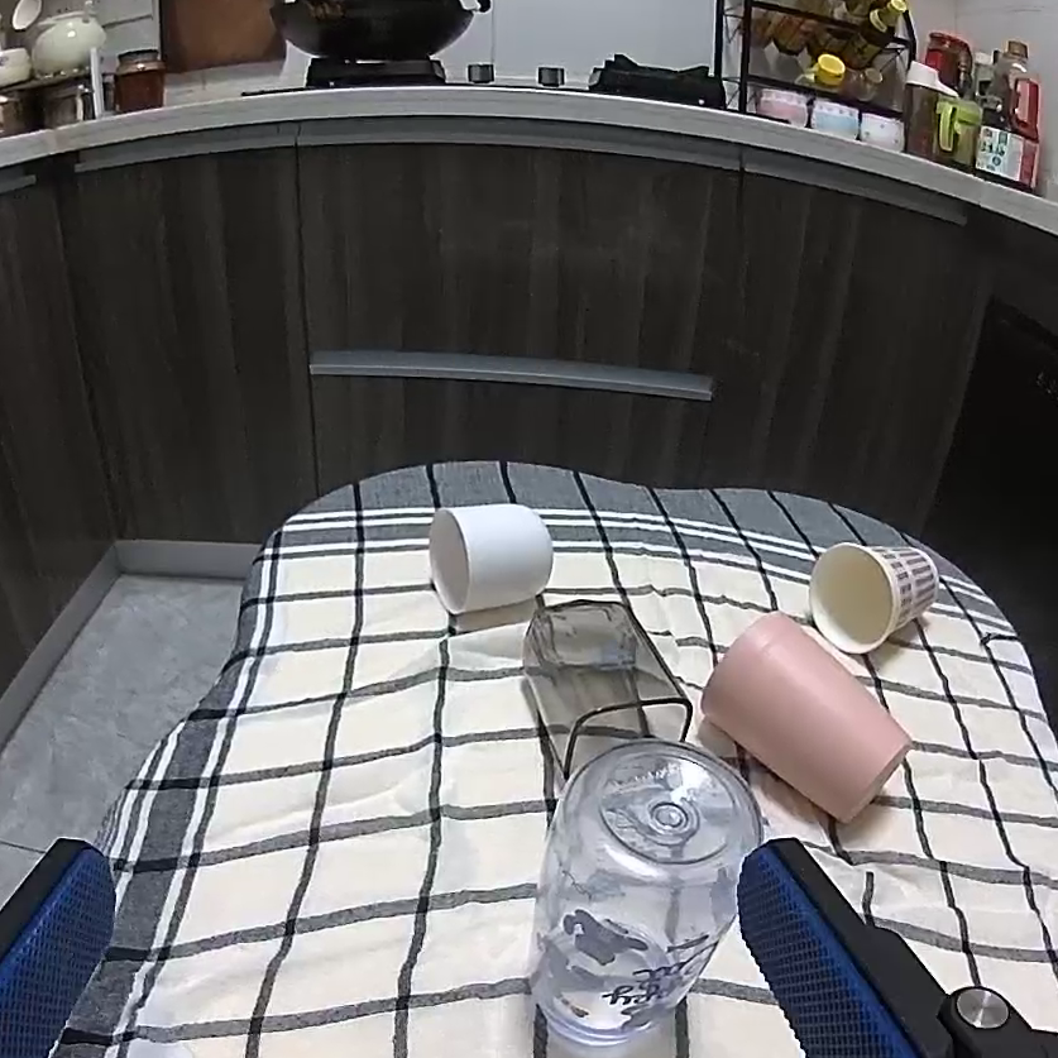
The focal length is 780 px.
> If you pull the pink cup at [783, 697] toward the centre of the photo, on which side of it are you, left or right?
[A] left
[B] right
A
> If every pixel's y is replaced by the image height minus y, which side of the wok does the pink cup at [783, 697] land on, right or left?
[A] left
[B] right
B
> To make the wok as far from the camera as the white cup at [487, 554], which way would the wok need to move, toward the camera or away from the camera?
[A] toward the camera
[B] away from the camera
A
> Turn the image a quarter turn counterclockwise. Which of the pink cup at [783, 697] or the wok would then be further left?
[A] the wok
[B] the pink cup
A
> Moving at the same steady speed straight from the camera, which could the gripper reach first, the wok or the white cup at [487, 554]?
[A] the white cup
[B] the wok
A
